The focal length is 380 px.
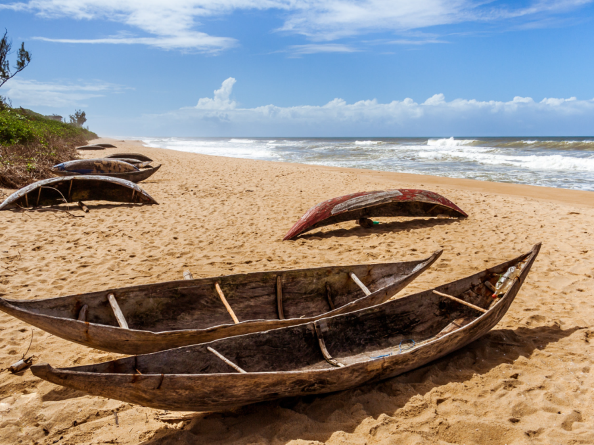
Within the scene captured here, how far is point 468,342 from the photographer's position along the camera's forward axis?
11.7 feet

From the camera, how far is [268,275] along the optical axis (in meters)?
4.24

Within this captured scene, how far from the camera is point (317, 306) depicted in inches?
170

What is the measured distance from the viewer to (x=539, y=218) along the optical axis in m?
8.45

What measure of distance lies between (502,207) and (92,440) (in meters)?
9.68

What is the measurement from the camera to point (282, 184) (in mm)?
13261

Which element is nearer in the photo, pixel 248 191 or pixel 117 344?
pixel 117 344

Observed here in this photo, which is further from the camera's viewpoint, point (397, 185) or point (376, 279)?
point (397, 185)

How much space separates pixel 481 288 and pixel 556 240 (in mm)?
3890

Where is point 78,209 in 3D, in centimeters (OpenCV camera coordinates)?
(-513, -32, 915)

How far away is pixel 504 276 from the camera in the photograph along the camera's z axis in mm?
4126

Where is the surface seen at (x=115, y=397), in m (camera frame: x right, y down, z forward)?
(-1.08, 1.04, 2.30)

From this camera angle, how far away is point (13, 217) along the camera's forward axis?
788 centimetres

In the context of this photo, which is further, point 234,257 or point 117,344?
point 234,257

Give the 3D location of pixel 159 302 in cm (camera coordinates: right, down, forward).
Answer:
(-137, 79, 385)

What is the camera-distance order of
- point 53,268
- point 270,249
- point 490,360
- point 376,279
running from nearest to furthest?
point 490,360 < point 376,279 < point 53,268 < point 270,249

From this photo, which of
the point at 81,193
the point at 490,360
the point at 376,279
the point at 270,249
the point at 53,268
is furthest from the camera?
the point at 81,193

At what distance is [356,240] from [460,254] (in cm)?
183

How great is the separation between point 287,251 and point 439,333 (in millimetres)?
3282

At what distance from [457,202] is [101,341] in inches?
363

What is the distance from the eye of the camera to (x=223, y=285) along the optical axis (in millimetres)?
4090

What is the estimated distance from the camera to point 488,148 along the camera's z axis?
1334 inches

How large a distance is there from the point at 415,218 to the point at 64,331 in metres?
7.20
